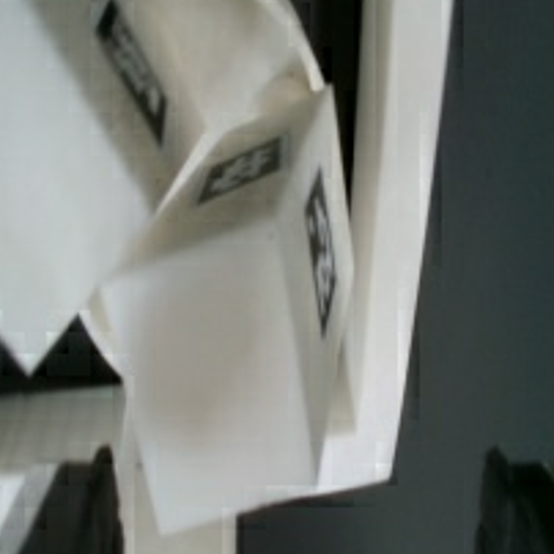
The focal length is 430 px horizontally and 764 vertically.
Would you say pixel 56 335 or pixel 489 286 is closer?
pixel 56 335

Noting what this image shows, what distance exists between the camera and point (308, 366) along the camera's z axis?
92 mm

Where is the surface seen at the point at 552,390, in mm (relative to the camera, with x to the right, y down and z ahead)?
(157, 36, 251)

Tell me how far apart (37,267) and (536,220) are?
21.6 centimetres

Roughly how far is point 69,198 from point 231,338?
0.112 feet

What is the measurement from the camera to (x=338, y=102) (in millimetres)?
180

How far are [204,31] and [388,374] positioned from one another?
0.110 meters

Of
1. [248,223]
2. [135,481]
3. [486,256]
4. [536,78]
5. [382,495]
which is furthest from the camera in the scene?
[382,495]

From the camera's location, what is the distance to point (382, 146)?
0.507 ft

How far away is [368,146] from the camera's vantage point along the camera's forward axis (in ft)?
0.548

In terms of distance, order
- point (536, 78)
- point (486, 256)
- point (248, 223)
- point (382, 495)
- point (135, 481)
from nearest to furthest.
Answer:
point (248, 223) → point (135, 481) → point (536, 78) → point (486, 256) → point (382, 495)

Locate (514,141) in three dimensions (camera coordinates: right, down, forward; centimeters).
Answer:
(10.7, -3.5, 19.8)

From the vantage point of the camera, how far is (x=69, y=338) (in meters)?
0.196

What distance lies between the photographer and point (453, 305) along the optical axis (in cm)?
22.1

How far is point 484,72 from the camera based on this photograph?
186 millimetres

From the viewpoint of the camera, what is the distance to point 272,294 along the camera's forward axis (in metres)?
0.083

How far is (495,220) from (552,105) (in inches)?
1.45

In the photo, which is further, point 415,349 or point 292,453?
point 415,349

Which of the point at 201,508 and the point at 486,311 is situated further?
the point at 486,311

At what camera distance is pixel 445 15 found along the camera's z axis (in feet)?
0.468

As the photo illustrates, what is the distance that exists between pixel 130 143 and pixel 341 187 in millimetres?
73

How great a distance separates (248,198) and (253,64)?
8.0 cm

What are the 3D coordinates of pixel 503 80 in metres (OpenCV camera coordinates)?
(0.098, -0.048, 0.188)
